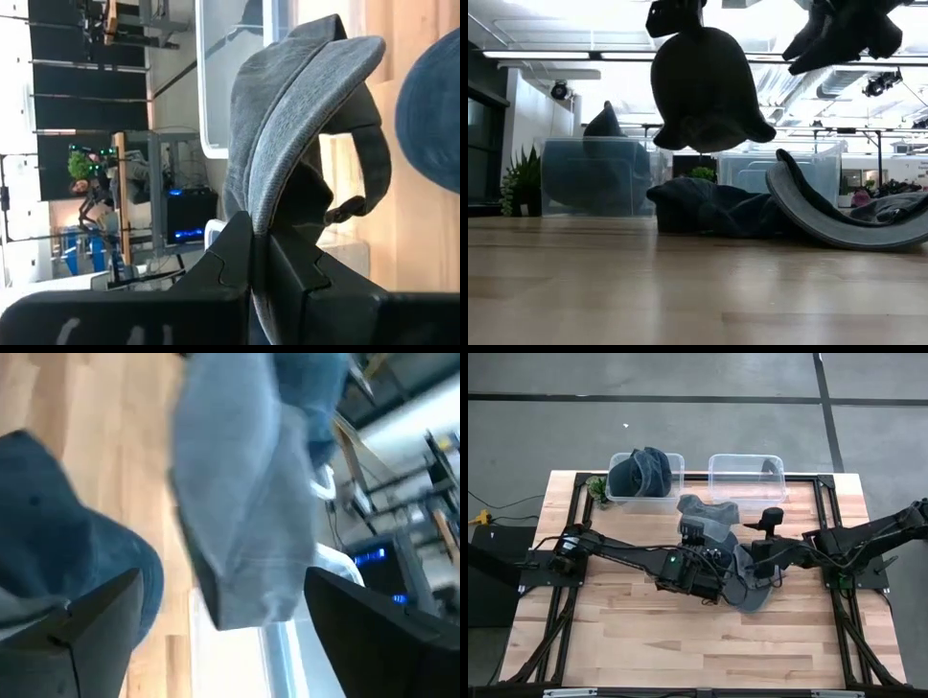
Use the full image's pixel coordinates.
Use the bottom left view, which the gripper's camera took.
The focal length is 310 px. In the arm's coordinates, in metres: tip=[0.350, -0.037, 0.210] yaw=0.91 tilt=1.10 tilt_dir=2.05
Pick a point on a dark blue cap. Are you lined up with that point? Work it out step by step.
Dark blue cap: pixel (14, 545)
Going straight down, the gripper lands at: (43, 662)
Offset right in the picture ≈ -0.053 m
Offset up in the picture ≈ 0.071 m
Picture right, in the arm's axes = (cos(yaw), sin(yaw)) = (cos(0.91), sin(0.91)) = (0.614, 0.790)
Picture up, in the arm's axes = (-sin(yaw), cos(yaw)) = (-0.790, 0.614)
Move = offset right · picture right + offset up · picture up = -0.053 · (0.614, 0.790) + 0.071 · (-0.790, 0.614) = (-0.089, 0.002) m
New position = tip + move = (0.350, -0.037) + (-0.089, 0.002) = (0.261, -0.035) m
Distance to move = √((-0.089)² + 0.002²) = 0.089 m
Lined up (within 0.02 m)? 0.089 ≥ 0.02, so no
